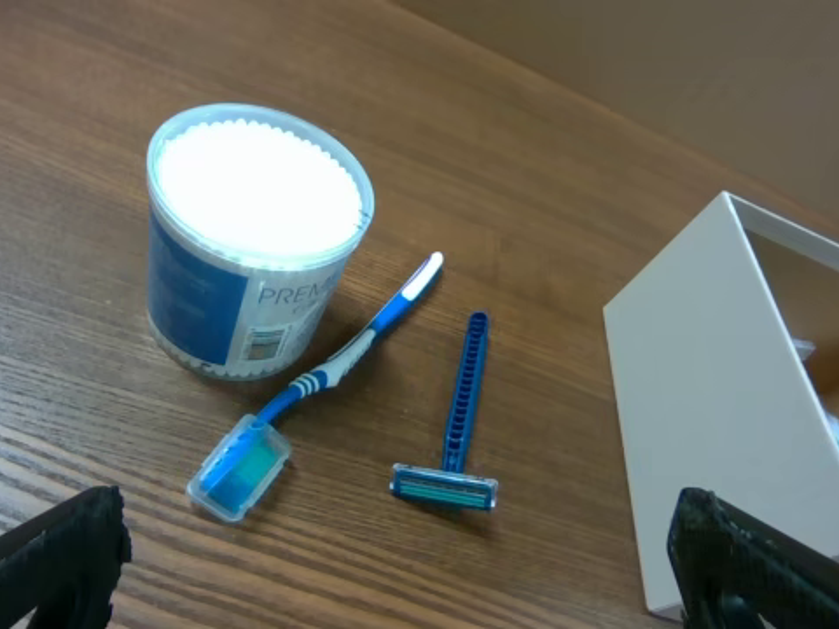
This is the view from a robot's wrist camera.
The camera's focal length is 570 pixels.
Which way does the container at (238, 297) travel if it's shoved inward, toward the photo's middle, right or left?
Right.
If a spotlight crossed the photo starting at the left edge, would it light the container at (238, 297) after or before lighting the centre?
Before.
